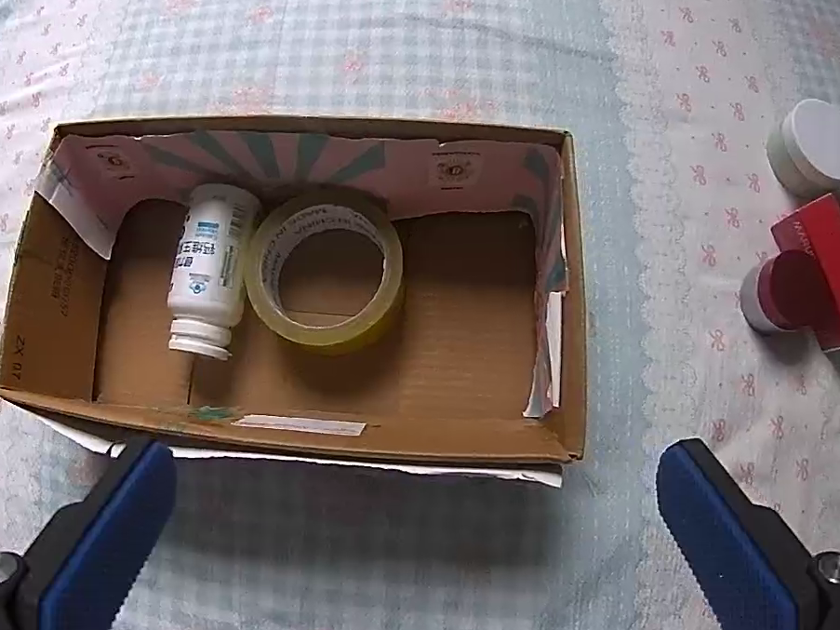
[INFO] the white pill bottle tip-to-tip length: 0.106 m
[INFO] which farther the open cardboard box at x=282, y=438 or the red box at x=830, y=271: The red box
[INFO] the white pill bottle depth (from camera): 0.330 m
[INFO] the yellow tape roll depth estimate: 0.373 m
